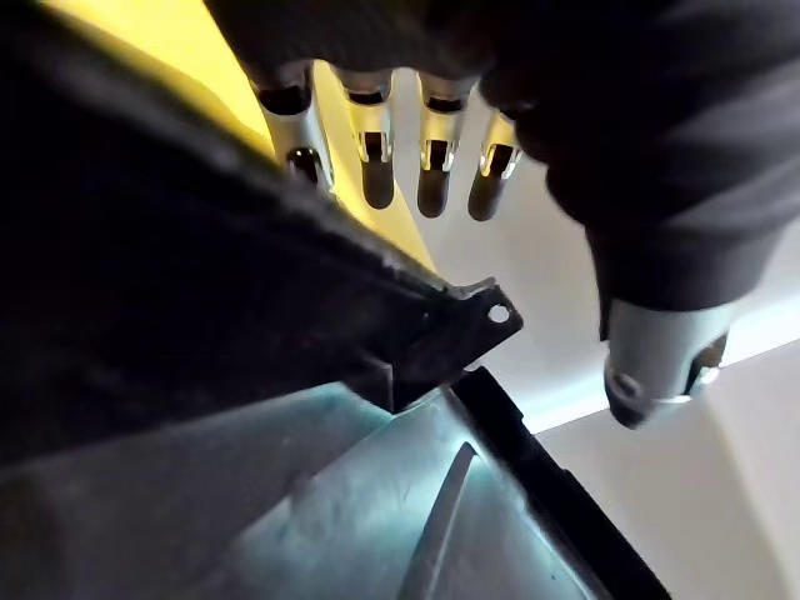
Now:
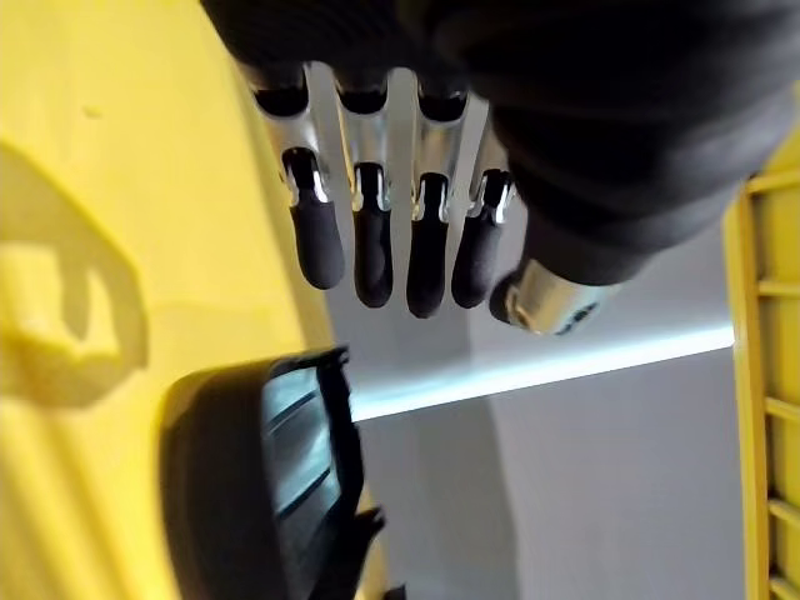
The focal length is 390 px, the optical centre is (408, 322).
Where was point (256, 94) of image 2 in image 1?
on the gripper
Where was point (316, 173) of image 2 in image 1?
moved
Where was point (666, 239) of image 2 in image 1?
on the gripper
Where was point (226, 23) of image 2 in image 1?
on the gripper
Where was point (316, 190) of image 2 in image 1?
moved
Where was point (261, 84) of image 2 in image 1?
on the gripper
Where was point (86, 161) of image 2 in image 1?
out of view
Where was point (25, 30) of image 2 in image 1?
out of view
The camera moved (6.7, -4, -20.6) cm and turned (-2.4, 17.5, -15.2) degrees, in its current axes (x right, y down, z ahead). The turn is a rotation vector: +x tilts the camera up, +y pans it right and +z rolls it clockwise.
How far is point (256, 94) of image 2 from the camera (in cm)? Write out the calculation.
Same point in image 1: it moves with the camera, so can't triangulate
Depth by eye ≈ 10.3 cm
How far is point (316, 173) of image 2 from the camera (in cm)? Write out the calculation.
Same point in image 1: it moved, so can't triangulate
Depth by eye ≈ 12.8 cm
